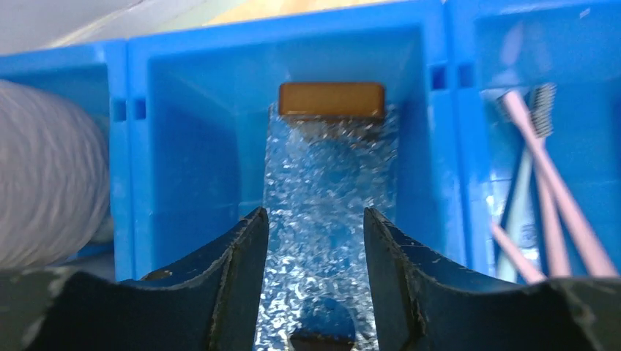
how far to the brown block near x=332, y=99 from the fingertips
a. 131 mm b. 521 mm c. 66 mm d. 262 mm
c
